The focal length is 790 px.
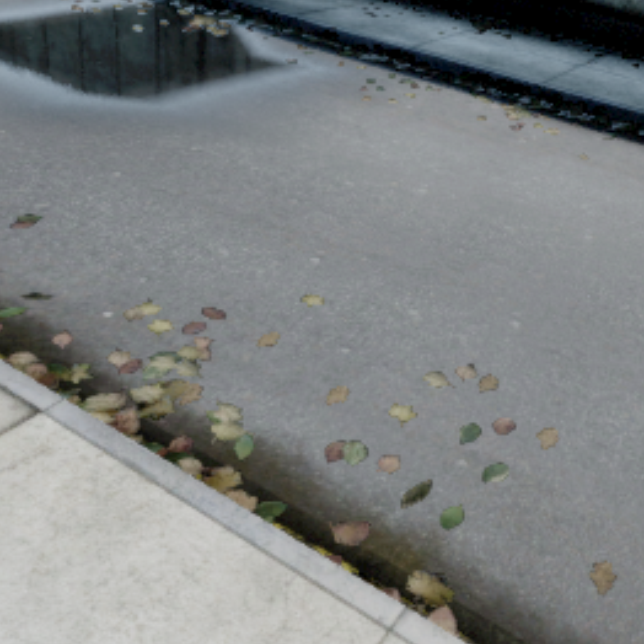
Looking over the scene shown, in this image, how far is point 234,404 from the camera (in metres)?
4.13

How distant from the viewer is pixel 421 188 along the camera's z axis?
684 centimetres

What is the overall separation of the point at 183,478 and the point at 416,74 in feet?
25.6

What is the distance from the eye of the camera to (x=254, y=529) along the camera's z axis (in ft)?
10.4

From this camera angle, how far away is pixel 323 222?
6.06 m

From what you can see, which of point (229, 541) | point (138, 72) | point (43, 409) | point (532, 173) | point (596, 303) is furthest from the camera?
point (138, 72)

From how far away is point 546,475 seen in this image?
3.88 m

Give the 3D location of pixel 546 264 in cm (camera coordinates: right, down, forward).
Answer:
(170, -43, 584)

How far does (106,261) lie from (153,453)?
2117 millimetres

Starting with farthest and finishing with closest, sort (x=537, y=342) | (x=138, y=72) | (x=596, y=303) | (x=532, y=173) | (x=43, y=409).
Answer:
(x=138, y=72) > (x=532, y=173) > (x=596, y=303) > (x=537, y=342) > (x=43, y=409)

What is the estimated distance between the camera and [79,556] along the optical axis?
2.98m

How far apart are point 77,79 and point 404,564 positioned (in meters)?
6.80

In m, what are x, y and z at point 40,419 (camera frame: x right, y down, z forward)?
(-1.26, 0.44, 3.60)

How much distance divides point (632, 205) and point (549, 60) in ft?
14.3

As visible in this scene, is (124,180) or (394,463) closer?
(394,463)

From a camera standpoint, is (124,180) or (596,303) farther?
(124,180)

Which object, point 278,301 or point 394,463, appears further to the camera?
point 278,301

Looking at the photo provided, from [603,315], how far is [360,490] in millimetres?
2497

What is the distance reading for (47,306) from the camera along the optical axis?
186 inches

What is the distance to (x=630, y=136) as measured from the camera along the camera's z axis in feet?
28.6

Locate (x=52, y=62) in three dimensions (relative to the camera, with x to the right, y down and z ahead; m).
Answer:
(-2.93, -2.84, 8.76)

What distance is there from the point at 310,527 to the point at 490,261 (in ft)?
9.77

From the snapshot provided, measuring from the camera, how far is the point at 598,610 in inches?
127
